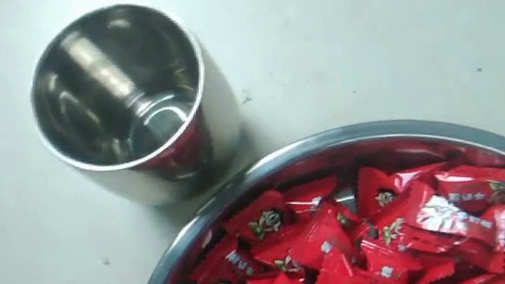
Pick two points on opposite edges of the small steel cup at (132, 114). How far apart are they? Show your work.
Real span ~ 6.5 cm
Edges: (92, 178), (185, 31)
Span in pixels = sqrt((185 - 92)**2 + (178 - 31)**2) = 174 px
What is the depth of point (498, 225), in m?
0.20
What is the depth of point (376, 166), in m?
0.22
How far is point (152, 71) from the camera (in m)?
0.21
